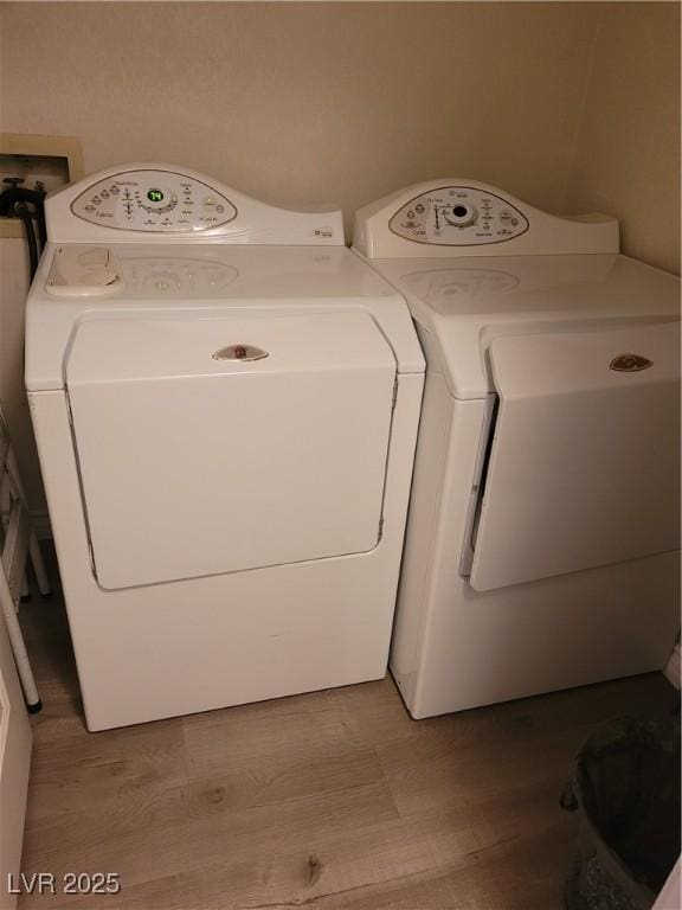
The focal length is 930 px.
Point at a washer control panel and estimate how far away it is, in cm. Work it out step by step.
Location: (153, 203)
Edge pixels: (74, 199), (236, 207)
Size in the image = sqrt((236 - 74)^2 + (207 - 199)^2) = 162 px
Actual size: about 37.0 cm
Depth = focal length * actual size / size in the image = 930 * 37.0 / 162 = 212.4 cm
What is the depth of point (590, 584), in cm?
207.8
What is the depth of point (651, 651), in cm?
229.1
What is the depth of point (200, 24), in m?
2.146
